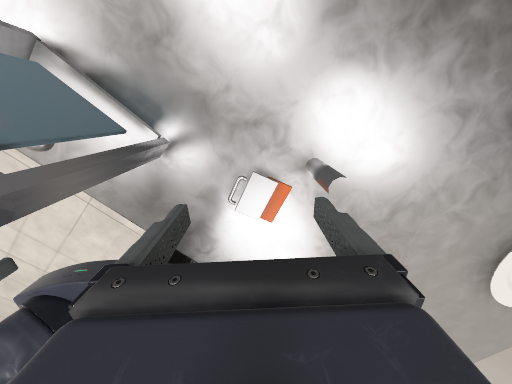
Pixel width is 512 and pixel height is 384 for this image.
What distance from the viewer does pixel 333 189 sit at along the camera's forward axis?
0.268 metres

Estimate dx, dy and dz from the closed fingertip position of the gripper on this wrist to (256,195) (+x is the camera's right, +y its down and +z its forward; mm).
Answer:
(5, -9, 229)

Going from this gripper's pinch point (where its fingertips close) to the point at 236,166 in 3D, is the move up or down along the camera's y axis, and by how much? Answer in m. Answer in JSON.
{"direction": "up", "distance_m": 0.070}

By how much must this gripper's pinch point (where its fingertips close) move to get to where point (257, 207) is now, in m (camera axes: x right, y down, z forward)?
(0.007, 0.018, 0.240)

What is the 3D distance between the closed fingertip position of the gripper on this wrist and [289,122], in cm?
25.3

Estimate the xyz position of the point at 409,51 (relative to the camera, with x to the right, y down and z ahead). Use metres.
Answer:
(0.262, -0.240, 0.313)

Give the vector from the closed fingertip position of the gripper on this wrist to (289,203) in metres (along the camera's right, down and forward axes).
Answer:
(0.081, 0.010, 0.258)

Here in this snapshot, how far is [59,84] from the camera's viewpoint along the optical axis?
0.277 m

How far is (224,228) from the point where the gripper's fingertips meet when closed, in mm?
299

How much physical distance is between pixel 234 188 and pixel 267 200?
0.250 feet

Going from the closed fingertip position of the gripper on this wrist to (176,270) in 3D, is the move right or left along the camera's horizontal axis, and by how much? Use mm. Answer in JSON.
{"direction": "left", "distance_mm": 27}

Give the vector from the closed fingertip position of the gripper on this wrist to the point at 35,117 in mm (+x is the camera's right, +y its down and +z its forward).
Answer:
(-241, -99, 41)

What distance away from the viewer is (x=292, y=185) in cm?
40.4

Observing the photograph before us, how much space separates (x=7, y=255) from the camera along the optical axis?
1.558 metres

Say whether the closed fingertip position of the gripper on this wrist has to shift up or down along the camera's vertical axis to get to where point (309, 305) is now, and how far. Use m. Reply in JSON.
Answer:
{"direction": "down", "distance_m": 0.019}

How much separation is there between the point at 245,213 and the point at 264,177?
0.093 m

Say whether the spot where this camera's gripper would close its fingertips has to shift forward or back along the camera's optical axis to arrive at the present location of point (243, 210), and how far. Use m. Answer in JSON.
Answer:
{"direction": "forward", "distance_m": 0.243}

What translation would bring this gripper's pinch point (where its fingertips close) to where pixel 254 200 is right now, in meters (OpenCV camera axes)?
(0.001, 0.002, 0.234)

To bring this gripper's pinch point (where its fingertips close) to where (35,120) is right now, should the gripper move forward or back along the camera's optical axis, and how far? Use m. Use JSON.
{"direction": "forward", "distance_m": 0.038}

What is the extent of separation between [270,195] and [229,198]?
0.087m
